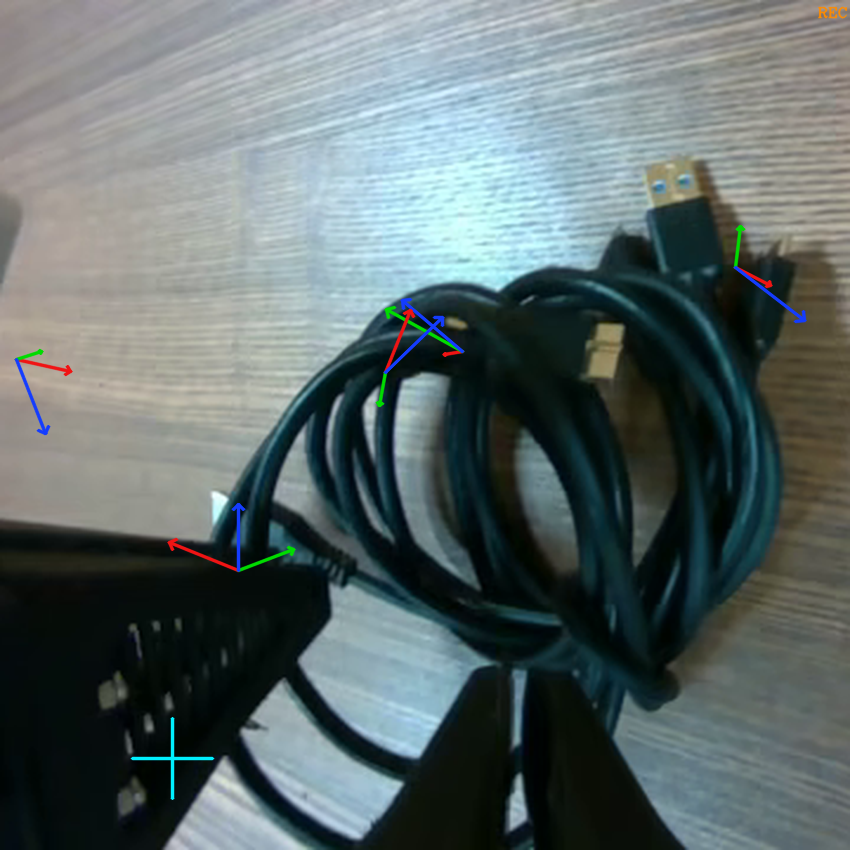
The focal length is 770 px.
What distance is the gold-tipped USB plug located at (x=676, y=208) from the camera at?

roughly 17.5 centimeters

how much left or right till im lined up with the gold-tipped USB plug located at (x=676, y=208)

right: 3.4 centimeters

